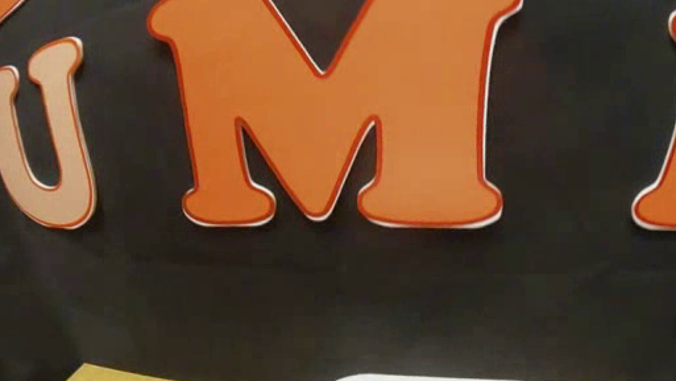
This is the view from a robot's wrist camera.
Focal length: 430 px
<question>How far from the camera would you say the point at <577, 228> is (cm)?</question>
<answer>38.6 centimeters.</answer>
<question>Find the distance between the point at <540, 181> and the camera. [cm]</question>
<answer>37.2 centimeters.</answer>
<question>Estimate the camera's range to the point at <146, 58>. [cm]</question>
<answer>39.0 centimeters.</answer>
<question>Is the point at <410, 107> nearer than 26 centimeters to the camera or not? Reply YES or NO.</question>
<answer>NO.</answer>
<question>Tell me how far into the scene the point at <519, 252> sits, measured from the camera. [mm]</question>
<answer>412 millimeters.</answer>
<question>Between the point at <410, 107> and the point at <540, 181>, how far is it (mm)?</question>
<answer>149 millimeters.</answer>
